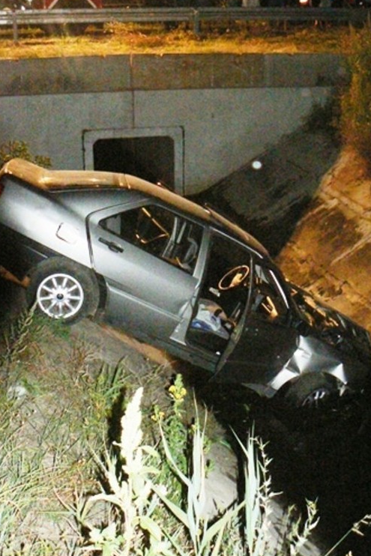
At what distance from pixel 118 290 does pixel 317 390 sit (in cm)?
226

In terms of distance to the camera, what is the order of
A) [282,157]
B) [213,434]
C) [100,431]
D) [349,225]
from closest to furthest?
[100,431]
[213,434]
[349,225]
[282,157]

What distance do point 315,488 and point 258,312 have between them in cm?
169

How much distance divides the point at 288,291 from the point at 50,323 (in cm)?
231

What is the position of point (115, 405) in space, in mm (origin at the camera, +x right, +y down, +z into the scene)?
(-512, 940, 6461)

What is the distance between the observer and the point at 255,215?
51.6 ft

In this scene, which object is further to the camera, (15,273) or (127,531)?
(15,273)

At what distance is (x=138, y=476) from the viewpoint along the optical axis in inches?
140

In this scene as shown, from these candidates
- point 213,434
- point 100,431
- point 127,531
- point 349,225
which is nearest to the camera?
point 127,531

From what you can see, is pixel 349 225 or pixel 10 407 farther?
pixel 349 225

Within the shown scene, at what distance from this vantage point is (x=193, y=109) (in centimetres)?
1652

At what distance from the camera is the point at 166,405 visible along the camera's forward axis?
7241 mm

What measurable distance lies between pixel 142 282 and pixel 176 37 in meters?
11.2

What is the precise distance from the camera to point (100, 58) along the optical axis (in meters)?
15.6

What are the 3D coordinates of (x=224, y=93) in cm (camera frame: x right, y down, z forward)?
(74, -352, 1661)

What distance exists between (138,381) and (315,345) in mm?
2054

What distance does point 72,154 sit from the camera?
52.7 feet

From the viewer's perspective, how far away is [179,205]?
8236 millimetres

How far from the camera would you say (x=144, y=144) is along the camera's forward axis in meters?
19.1

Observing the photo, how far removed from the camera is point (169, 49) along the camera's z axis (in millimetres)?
16884

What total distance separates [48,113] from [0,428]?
35.7ft

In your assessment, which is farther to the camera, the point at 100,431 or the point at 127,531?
the point at 100,431

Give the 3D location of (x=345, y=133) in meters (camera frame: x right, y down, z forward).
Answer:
(2.94, -2.66, 15.95)
